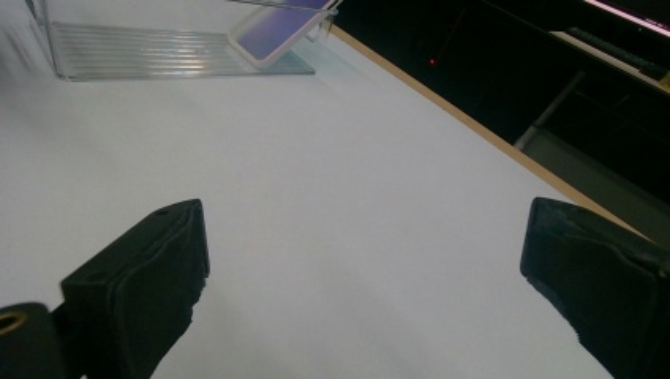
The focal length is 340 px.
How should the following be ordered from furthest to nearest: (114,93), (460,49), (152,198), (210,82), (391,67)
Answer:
1. (460,49)
2. (391,67)
3. (210,82)
4. (114,93)
5. (152,198)

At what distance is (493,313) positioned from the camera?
0.734 feet

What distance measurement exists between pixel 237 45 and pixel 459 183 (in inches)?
11.12

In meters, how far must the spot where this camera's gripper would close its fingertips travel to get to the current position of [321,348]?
0.09

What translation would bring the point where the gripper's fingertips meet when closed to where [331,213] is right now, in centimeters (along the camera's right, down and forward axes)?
(-1.1, 1.1, 13.0)

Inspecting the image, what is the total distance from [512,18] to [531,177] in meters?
0.79

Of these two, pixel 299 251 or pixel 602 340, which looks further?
pixel 299 251

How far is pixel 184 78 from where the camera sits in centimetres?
31.0

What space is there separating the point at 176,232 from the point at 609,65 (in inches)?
46.06

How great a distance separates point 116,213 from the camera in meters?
0.19

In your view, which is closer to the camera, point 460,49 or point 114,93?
point 114,93

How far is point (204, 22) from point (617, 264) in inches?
17.65

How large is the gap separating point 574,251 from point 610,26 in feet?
5.47

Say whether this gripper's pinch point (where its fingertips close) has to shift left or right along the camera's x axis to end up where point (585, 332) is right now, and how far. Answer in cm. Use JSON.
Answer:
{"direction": "right", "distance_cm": 4.4}

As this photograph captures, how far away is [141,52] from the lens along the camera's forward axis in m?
0.32

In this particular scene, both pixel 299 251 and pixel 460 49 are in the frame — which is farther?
pixel 460 49

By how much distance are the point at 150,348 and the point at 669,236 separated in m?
1.92

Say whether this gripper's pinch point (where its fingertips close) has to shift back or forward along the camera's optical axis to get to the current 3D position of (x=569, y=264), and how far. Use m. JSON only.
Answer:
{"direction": "back", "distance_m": 0.039}

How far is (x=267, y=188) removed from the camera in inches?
9.46

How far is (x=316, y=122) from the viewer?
33.0 centimetres

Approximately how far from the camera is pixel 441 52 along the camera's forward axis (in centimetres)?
188.4

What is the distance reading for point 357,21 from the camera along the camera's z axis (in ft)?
5.50

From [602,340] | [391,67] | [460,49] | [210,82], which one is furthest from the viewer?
[460,49]

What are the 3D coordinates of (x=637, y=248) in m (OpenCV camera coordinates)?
(0.056, 0.011, 0.063)

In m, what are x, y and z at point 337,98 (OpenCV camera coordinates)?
(0.003, -0.101, 0.384)

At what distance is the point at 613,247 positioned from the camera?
64mm

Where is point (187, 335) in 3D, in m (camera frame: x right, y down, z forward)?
(-0.066, 0.066, 0.154)
